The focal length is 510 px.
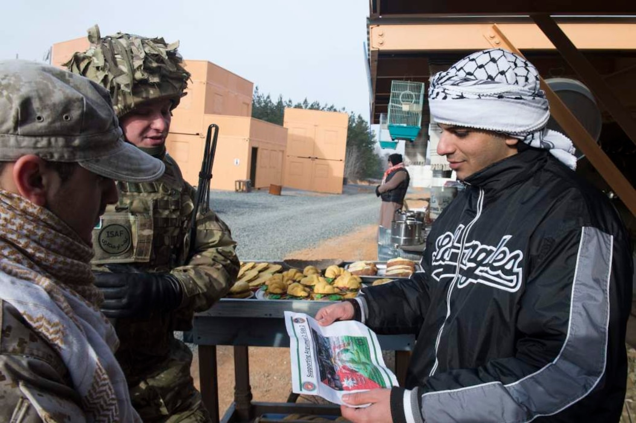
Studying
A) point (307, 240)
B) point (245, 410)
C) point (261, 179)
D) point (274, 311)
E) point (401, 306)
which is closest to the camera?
point (401, 306)

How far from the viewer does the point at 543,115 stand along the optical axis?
179cm

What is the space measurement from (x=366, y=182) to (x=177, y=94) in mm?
59305

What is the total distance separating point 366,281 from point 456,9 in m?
2.08

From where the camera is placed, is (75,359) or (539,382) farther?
(539,382)

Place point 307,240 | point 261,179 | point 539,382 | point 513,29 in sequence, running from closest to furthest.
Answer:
1. point 539,382
2. point 513,29
3. point 307,240
4. point 261,179

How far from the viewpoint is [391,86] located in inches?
332

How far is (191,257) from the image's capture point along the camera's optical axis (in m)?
2.55

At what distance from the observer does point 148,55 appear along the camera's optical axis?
8.07 ft

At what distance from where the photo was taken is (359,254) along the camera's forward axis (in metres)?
12.4

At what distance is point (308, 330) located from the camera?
2111mm

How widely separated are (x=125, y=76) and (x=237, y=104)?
32.9 m

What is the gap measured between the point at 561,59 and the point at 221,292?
474 centimetres

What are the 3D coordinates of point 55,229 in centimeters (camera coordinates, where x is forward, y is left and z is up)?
(111, 57, -4)

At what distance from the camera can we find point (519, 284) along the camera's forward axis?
1575 millimetres

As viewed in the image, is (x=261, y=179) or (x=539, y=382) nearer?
(x=539, y=382)

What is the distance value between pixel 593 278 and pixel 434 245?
726mm

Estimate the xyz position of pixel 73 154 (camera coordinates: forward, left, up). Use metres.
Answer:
(1.10, 0.52, 0.12)

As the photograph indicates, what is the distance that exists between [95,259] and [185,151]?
27793mm

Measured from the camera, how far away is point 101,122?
3.81ft

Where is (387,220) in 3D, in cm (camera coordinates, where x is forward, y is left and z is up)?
(1170, -159, -21)

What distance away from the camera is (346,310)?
7.43 feet

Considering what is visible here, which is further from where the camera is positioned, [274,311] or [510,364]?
[274,311]
